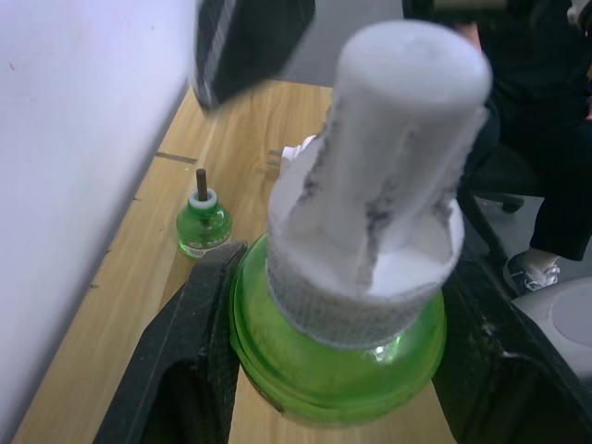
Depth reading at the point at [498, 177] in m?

0.882 m

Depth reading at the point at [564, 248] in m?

0.903 m

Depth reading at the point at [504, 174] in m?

0.883 m

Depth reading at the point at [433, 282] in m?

0.054 m

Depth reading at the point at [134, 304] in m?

0.252 m

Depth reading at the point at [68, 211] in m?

0.251 m

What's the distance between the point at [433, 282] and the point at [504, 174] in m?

0.971 m

